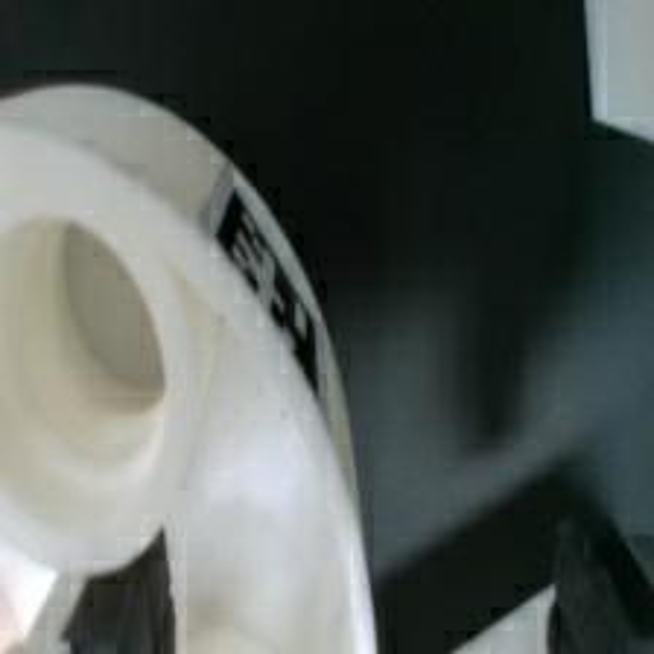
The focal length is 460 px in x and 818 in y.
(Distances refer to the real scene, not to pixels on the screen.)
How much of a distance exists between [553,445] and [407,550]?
3.4 cm

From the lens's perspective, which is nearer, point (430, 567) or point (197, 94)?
point (197, 94)

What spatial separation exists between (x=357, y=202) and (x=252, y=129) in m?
0.021

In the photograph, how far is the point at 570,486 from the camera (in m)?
0.104

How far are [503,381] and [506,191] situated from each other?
0.023m

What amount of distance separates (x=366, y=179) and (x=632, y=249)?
0.181ft

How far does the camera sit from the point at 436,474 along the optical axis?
0.330 feet

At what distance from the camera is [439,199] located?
0.291ft

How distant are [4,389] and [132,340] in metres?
0.020

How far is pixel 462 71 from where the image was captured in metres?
0.084

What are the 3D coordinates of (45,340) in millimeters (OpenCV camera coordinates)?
(-50, 2, 81)

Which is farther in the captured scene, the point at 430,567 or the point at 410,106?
the point at 430,567

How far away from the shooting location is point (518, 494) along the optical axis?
0.339 ft

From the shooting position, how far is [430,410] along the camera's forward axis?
0.098 meters

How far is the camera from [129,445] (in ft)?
0.273

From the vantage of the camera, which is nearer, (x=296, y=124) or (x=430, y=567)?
(x=296, y=124)

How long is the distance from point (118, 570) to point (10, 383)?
0.026 m

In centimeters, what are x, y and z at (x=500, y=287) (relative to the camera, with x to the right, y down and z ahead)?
(3.4, -0.4, 9.3)

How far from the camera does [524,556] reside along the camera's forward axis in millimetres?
107

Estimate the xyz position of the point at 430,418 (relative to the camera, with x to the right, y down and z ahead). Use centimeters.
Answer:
(2.1, 1.2, 9.8)

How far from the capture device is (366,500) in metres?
0.101
